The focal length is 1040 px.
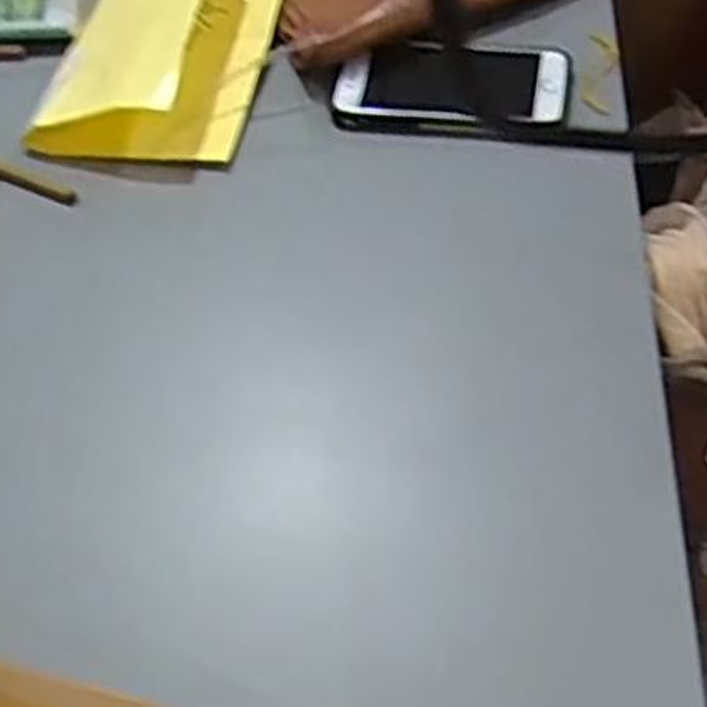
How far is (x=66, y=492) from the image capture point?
553 millimetres

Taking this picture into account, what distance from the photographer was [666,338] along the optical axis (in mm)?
685

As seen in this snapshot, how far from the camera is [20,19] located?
69.8 centimetres

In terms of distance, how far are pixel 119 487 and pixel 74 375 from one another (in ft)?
0.21

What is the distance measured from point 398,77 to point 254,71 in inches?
3.35

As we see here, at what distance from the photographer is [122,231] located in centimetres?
61.5

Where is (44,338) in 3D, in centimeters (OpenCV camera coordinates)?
(-16.2, -0.6, 57.9)

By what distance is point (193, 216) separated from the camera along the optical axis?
0.61m

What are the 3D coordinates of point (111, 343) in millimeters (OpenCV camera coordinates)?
(-128, -3, 582)

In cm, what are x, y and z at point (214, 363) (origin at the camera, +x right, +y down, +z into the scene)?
(-7.4, 0.7, 58.2)

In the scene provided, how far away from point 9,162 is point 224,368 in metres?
0.18

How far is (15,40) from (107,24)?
0.193ft

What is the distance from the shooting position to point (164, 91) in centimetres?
59.9

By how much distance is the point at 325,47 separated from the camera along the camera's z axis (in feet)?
2.09

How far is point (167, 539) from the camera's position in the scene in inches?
21.46

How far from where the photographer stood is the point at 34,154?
64.6cm
